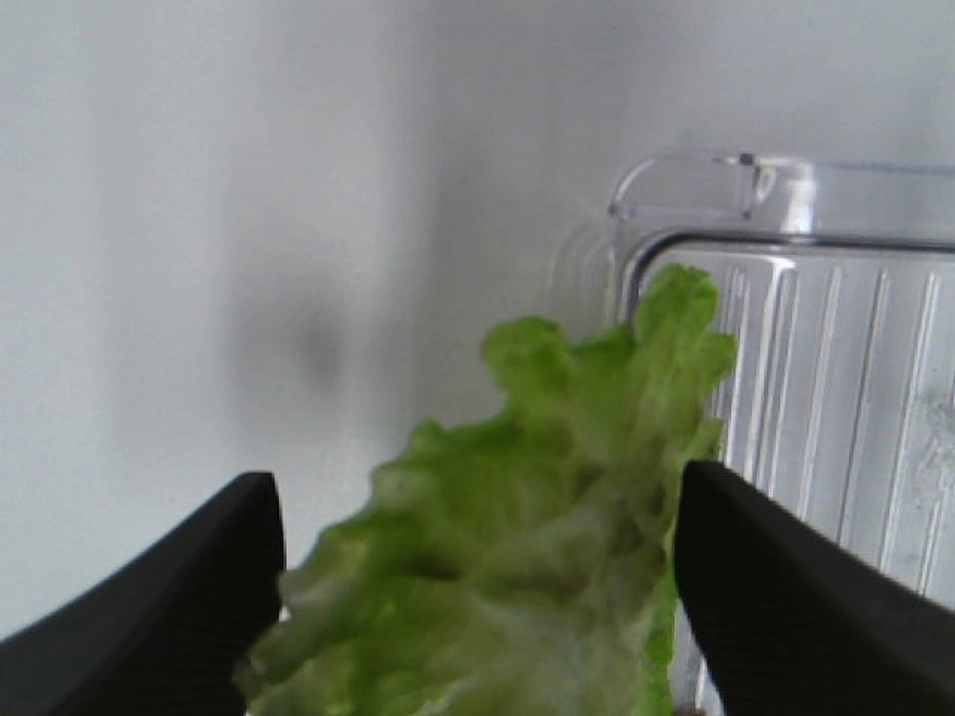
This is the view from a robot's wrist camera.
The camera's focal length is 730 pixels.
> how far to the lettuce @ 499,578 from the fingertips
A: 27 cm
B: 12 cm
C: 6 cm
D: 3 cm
D: 3 cm
